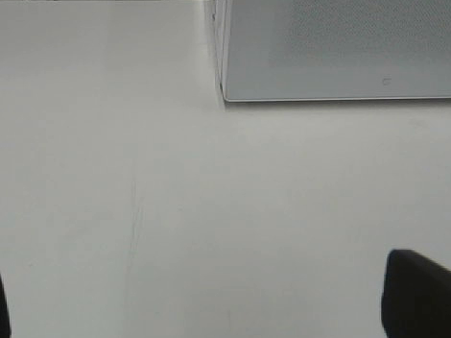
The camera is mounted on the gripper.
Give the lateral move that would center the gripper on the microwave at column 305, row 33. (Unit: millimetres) 108 mm right
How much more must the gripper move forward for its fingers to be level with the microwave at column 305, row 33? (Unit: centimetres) 37.0 cm
